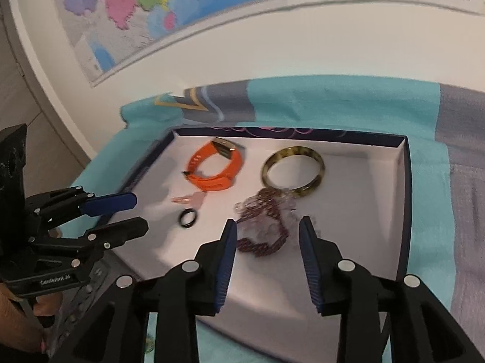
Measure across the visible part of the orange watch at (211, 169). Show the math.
Physical size: about 6.0 cm
Edges: (199, 188), (232, 142)
Size in pixels = sqrt((232 - 199)^2 + (188 - 142)^2) = 57 px
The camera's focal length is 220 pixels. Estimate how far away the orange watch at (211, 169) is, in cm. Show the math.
Distance = focal length * physical size / size in pixels = 220 * 6.0 / 57 = 23.2 cm
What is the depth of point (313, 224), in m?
0.170
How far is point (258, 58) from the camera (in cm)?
27.9
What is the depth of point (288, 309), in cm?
12.9
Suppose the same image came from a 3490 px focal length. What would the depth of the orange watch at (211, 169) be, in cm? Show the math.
Distance = focal length * physical size / size in pixels = 3490 * 6.0 / 57 = 367.4 cm
